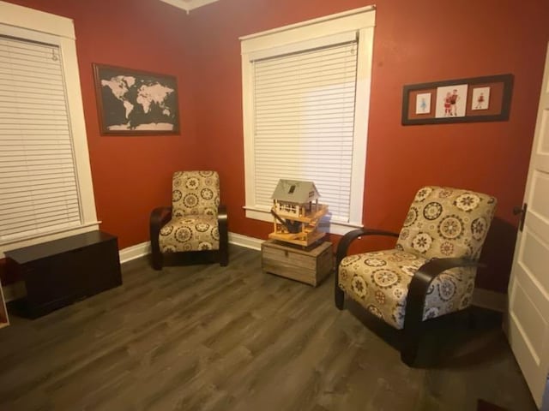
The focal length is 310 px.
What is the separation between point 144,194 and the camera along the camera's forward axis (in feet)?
11.1

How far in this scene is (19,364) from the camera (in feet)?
5.98

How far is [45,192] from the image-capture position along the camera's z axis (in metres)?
2.69

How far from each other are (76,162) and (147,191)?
75 cm

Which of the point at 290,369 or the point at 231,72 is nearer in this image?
the point at 290,369

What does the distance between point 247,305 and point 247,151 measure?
5.67 ft

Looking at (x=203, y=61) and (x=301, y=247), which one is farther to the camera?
(x=203, y=61)

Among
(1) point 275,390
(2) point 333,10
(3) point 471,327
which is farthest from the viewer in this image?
(2) point 333,10

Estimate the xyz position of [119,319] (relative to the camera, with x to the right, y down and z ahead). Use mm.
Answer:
(-1122, 830, 2264)

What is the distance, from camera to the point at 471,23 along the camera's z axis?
215 centimetres

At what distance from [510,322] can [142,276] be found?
290 cm

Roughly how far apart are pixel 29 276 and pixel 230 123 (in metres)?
2.31

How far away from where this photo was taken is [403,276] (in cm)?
188

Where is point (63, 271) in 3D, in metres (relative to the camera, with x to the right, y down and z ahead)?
(-1.61, 0.51, 2.38)

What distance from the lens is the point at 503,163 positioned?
2.18m

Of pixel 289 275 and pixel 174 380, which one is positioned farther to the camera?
pixel 289 275

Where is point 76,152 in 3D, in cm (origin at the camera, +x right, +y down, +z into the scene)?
(-178, -48, 282)

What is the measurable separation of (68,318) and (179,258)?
122 cm

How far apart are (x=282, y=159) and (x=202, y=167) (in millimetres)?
1177

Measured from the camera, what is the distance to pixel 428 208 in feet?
7.38

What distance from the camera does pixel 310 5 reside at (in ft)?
9.02

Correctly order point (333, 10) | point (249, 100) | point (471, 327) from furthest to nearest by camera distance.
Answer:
point (249, 100)
point (333, 10)
point (471, 327)

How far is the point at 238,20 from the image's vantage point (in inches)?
126
